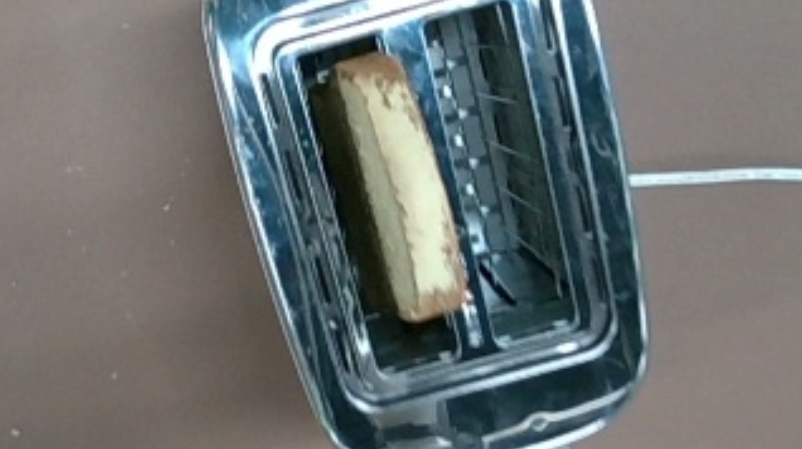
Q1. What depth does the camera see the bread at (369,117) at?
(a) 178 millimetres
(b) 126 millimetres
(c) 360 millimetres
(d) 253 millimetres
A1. c

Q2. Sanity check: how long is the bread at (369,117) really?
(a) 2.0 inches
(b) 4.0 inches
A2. b

